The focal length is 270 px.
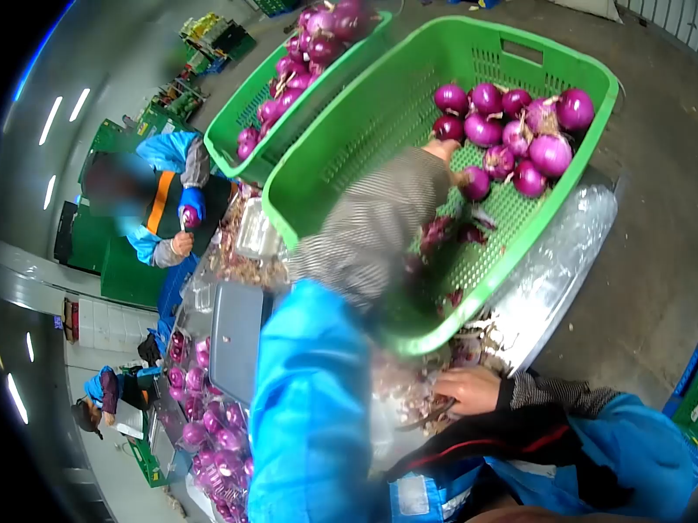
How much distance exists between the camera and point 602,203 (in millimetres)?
334

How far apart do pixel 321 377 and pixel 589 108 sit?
566 millimetres

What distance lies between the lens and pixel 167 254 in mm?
865

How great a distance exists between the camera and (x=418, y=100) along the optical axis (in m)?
0.542

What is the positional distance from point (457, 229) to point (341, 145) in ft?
1.036

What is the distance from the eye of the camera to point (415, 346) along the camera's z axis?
0.939ft

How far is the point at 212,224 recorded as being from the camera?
0.967 meters

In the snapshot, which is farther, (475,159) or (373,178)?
(475,159)

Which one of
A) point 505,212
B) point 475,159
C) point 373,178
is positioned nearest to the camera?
point 373,178

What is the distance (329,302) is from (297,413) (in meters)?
0.104

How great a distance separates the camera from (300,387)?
0.668 feet

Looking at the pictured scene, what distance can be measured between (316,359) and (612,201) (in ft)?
1.896

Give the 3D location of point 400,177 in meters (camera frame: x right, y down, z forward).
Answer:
(0.058, -0.097, 0.297)

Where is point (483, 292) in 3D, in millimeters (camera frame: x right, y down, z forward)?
(141, 34, 258)

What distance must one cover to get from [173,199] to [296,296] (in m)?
0.870

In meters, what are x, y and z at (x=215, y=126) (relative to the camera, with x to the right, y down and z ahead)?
(-0.460, -0.435, 0.728)

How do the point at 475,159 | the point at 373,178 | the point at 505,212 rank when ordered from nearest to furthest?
the point at 373,178
the point at 505,212
the point at 475,159

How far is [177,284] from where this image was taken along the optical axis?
2474mm

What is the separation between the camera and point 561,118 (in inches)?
12.61

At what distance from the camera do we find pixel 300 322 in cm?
24.0

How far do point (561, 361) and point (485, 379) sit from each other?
92.6 cm
